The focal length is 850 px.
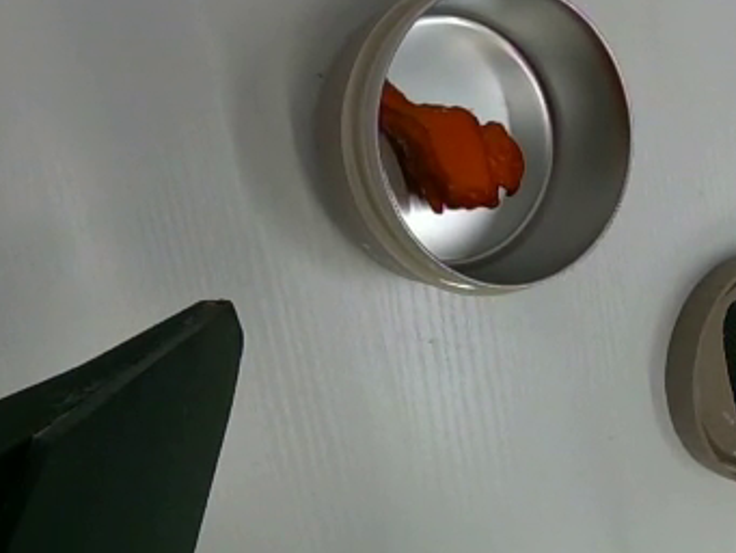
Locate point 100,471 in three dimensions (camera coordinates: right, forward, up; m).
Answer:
(-0.031, 0.104, -0.022)

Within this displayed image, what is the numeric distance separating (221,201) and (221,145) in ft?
0.065

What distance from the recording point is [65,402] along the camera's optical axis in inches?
4.06

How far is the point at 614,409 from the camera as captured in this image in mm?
385

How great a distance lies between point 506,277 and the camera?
31.6 cm

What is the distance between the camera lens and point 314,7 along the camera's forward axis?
0.312m

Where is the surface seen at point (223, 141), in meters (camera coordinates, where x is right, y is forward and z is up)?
(-0.051, 0.304, 0.048)

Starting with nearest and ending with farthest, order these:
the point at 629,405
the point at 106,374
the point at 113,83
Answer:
the point at 106,374 < the point at 113,83 < the point at 629,405

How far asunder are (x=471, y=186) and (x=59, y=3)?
0.151 m

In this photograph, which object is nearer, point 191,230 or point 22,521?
point 22,521

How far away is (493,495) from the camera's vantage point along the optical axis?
36.3cm

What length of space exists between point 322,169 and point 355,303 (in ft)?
0.175

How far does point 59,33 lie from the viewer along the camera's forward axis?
280 mm

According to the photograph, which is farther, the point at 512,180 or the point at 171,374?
the point at 512,180

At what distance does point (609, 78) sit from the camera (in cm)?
31.2

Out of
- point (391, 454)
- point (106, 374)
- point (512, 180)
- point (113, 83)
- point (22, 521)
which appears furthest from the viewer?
point (391, 454)

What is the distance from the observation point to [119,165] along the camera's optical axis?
29.1cm

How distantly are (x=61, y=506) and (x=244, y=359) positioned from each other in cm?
22.0

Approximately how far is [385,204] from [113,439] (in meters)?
0.179

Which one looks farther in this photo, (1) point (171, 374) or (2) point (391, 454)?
(2) point (391, 454)

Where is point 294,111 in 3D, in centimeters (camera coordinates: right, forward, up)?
(-2.7, 31.3, 6.1)

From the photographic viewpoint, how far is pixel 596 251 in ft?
1.226

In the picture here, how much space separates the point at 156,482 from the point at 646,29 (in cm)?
33.2
